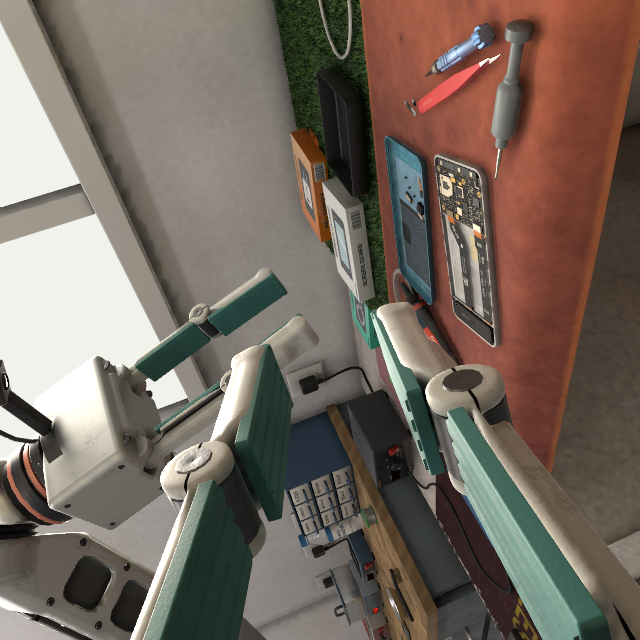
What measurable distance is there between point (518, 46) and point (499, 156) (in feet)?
0.23

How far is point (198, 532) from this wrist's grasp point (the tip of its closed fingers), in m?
0.07

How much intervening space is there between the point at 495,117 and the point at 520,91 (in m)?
0.02

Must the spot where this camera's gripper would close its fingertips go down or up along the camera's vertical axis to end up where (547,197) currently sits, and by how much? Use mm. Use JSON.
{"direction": "up", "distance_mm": 94}

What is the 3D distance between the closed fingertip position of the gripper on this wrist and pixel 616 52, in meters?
0.23

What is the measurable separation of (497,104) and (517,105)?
11mm

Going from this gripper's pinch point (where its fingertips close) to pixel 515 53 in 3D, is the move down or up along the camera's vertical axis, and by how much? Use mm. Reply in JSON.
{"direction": "up", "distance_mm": 163}

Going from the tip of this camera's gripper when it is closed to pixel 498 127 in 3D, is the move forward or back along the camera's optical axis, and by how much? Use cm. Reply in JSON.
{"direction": "forward", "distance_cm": 16.8}

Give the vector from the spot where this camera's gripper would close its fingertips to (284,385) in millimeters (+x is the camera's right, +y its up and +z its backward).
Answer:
(-16, -2, -15)

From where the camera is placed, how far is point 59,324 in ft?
3.20

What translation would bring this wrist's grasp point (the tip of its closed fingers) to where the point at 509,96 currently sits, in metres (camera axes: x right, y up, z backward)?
(0.103, 0.146, -0.151)

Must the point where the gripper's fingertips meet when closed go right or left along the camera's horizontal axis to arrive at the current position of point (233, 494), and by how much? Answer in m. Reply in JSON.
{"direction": "left", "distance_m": 0.023}

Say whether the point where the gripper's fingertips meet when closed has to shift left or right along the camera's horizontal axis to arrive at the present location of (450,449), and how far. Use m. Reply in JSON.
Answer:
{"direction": "right", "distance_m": 0.024}

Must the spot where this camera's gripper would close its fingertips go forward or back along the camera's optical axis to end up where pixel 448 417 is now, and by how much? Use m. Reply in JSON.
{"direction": "back", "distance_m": 0.054}

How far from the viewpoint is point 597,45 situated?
28.0 cm

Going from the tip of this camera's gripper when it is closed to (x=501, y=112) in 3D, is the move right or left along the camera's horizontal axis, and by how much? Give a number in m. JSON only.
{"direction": "right", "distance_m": 0.102}

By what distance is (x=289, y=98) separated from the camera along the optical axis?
0.87 metres

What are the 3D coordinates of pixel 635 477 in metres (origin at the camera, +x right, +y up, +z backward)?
(0.346, -0.173, -0.625)

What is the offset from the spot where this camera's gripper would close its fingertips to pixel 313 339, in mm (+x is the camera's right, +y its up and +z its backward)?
(-8, 6, -211)

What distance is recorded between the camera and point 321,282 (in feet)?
3.72
